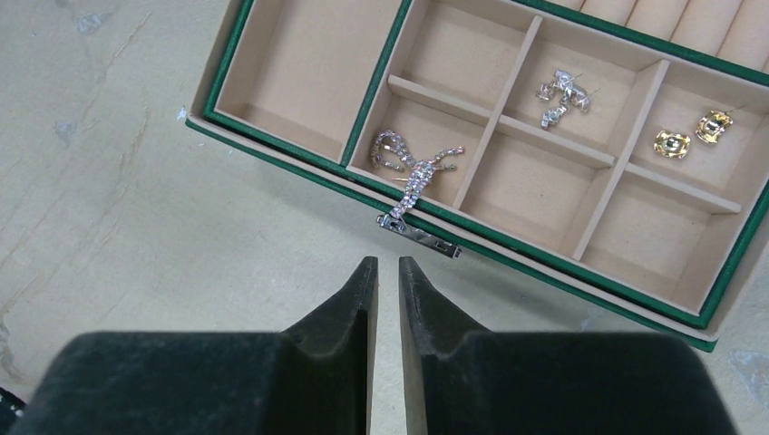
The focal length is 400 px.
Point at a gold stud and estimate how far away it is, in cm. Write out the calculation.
Location: (671, 144)
Edge pixels: (655, 141), (687, 148)
Size in pixels = √((687 − 655)² + (148 − 141)²) = 33 px
Physical size ≈ 1.3 cm
Distance = focal length × physical size ÷ size in pixels = 400 × 1.3 ÷ 33 = 15.8 cm
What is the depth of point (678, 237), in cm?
15.3
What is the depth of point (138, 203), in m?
0.24
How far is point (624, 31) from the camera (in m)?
0.14
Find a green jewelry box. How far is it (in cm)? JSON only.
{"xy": [631, 226], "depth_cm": 15.5}
